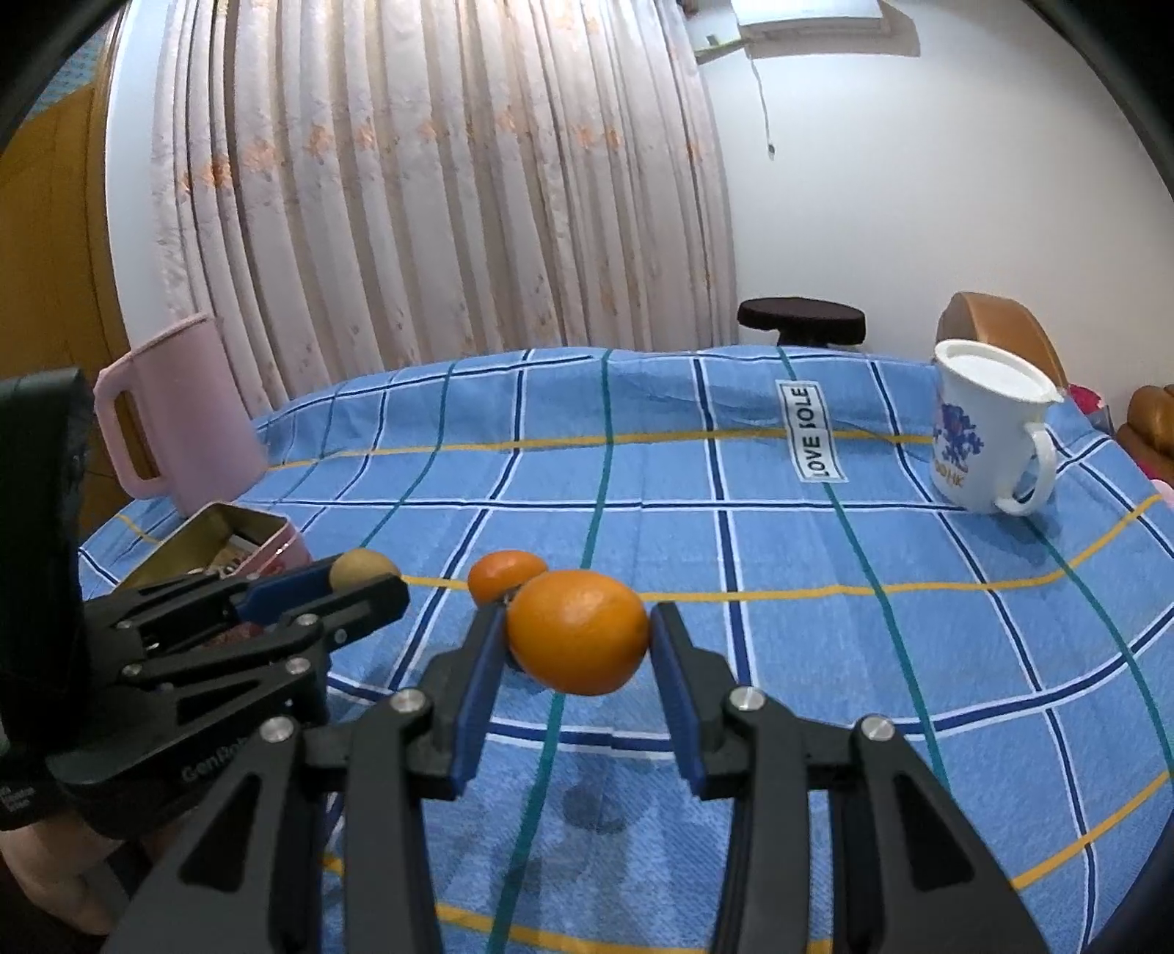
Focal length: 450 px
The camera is 0.159 m above the table.
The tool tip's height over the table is 0.059 m.
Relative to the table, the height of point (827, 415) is 0.026 m.
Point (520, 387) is 0.042 m above the table.
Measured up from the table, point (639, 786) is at 0.000 m.
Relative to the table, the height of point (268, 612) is 0.063 m.
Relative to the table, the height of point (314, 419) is 0.035 m.
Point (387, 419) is 0.027 m above the table.
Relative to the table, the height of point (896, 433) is 0.016 m.
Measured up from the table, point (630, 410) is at 0.025 m.
